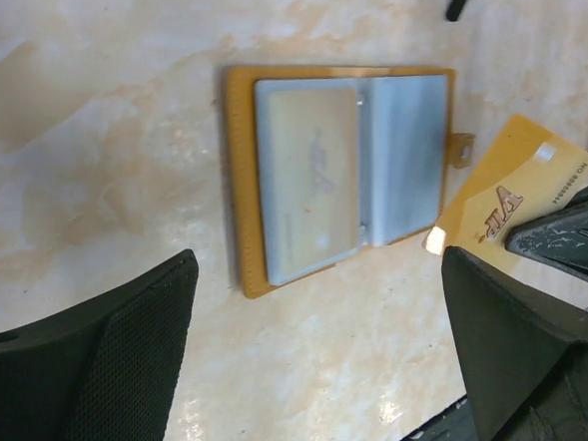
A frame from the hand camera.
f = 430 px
how far is the golden-yellow credit card at column 534, row 169 in front of gripper along the direction its pointing
A rough figure will do. Say it as you would aloud.

Seven centimetres

Should the TCP slide left or right to align with the golden-yellow credit card at column 534, row 169?

Right

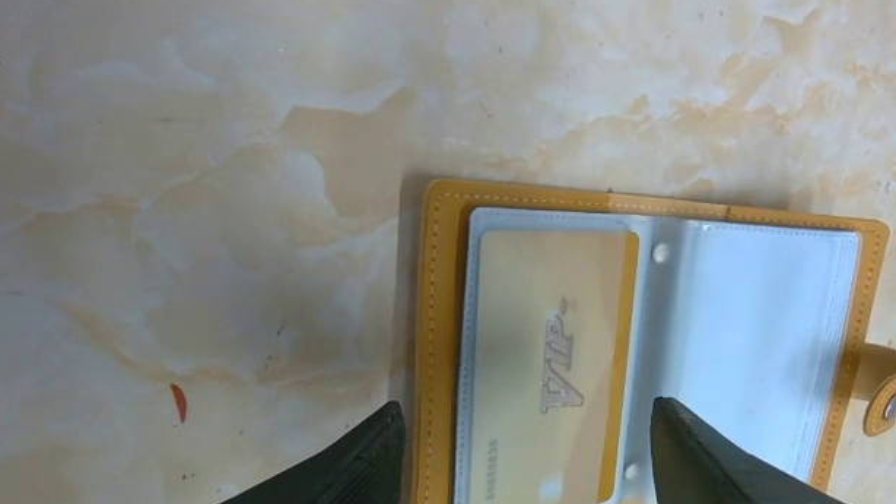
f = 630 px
how far is the gold credit card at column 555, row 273 in front of gripper along the direction its pointing
A rough figure will do. Say it as you would aloud.

Four centimetres

Should the TCP slide left or right to align with the mustard-orange wallet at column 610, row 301?

Right

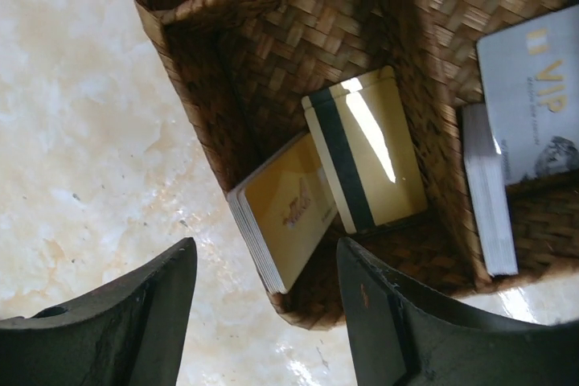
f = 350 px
how far is the striped credit card at column 352, row 110 in front of gripper along the direction its pointing
A rough figure will do. Say it as you would aloud.

Nine centimetres

Should the TCP slide left or right to align with the striped credit card at column 352, row 110?

Right

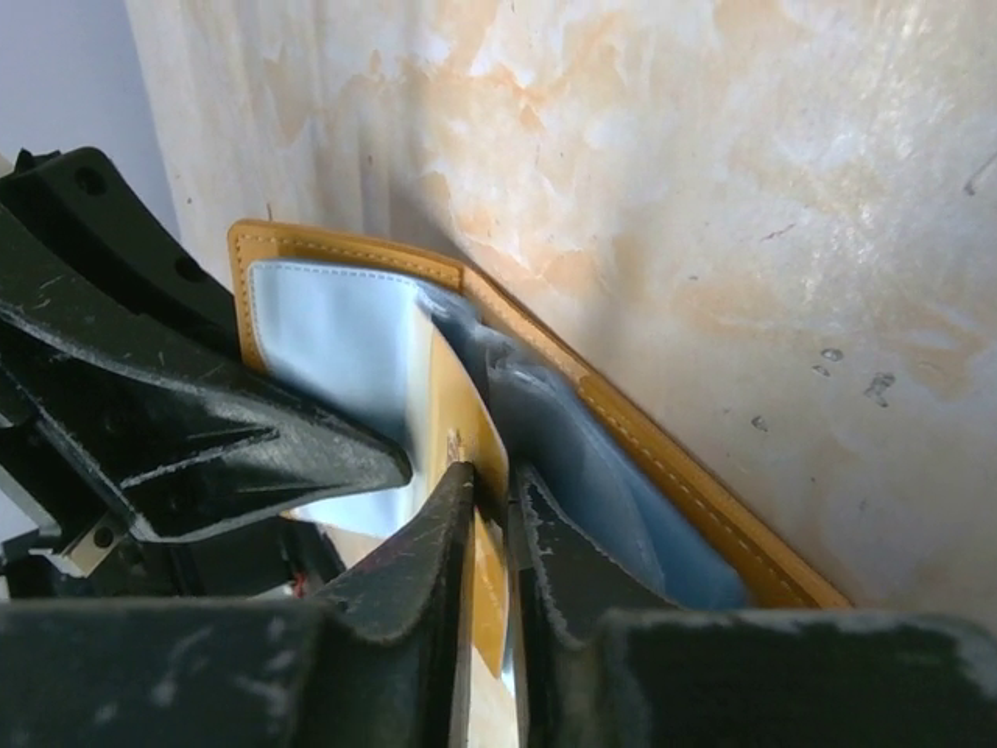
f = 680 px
Should the TCP slide left or right to align with the mustard-orange wallet?

Right

